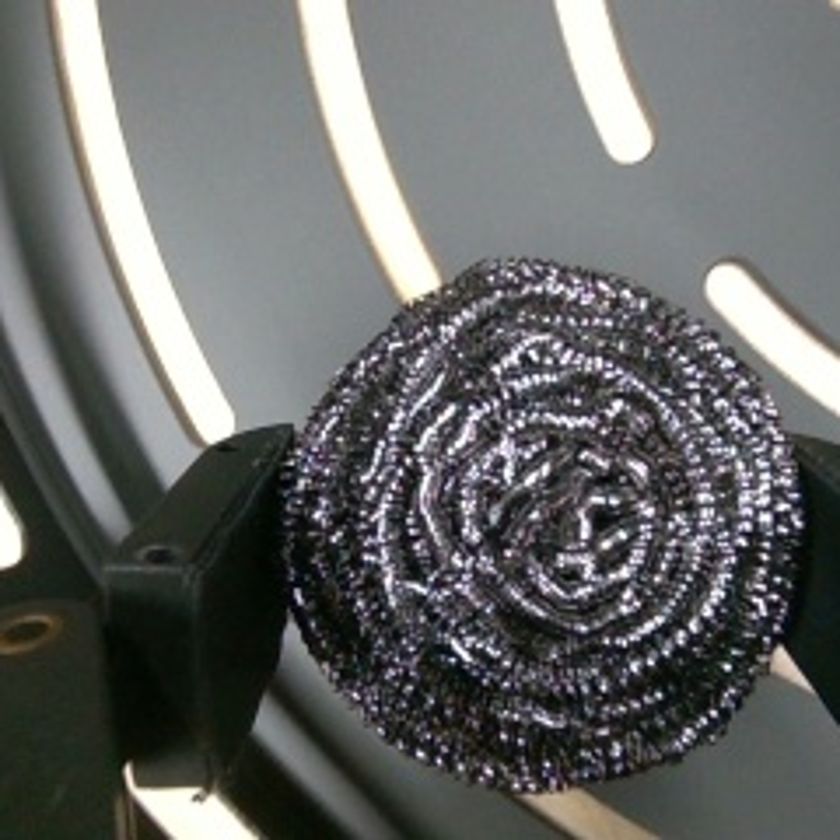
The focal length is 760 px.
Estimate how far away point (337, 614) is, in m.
0.07
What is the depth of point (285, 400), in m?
0.12
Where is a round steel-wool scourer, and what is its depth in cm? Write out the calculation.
Pixel: (547, 498)
Edges: (401, 748), (688, 317)
Size in the image = sqrt((688 - 401)^2 + (748 - 317)^2) = 518 px
Physical size ≈ 4.9 cm
Distance from the camera = focal length * physical size / size in the image = 760 * 4.9 / 518 = 7.2 cm
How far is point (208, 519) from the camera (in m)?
0.07
